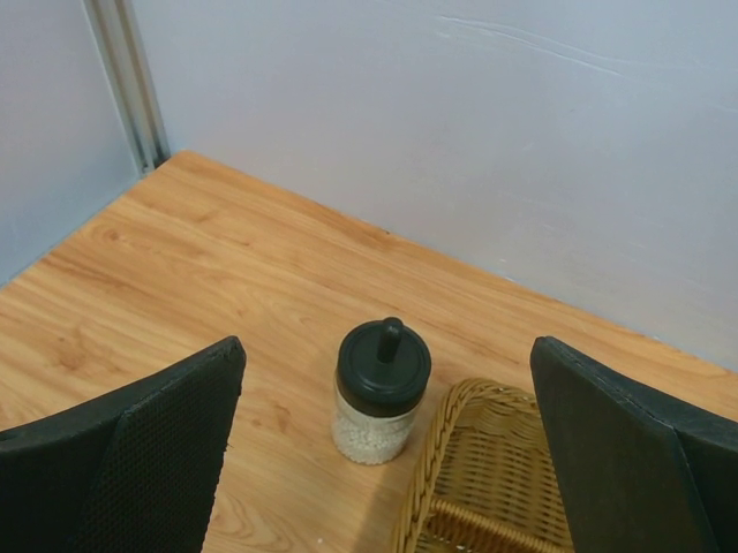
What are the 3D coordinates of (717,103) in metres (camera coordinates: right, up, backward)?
(0.242, 0.120, -0.331)

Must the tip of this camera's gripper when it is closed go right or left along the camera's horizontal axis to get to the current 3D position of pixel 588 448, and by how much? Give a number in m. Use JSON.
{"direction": "right", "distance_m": 0.042}

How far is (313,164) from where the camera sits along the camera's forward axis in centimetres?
53.8

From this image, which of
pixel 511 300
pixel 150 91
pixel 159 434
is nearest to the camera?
pixel 159 434

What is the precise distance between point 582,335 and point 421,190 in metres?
0.216

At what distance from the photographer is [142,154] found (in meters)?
0.610

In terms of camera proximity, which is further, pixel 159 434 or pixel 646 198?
pixel 646 198

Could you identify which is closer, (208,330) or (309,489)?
(309,489)

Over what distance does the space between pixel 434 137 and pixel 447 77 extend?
0.057m

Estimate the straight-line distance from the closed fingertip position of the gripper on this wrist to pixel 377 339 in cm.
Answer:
18.0

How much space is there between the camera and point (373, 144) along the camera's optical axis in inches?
19.13

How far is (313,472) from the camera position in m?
0.380

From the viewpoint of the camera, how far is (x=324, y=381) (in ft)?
1.413

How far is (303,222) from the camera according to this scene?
551mm

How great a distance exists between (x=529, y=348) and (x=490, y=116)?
217 millimetres

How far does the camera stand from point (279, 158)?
0.555m

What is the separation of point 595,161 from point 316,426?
0.313 m

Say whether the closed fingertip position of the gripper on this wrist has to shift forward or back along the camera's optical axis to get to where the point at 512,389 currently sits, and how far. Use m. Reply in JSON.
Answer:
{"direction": "forward", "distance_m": 0.220}

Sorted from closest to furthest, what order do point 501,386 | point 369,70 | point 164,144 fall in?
point 501,386
point 369,70
point 164,144

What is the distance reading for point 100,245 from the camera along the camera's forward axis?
0.504 metres

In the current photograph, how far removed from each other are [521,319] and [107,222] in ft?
1.426

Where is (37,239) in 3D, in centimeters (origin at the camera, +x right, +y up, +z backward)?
(-34.8, 3.9, -53.6)

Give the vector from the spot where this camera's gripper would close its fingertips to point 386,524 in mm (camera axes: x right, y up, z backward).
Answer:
(7, -161, -210)

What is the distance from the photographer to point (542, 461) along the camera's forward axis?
39.0cm

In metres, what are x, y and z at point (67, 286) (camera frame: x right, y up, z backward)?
(-0.279, -0.009, -0.470)

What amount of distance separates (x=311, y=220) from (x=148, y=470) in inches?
18.65

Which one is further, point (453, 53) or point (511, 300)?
point (511, 300)
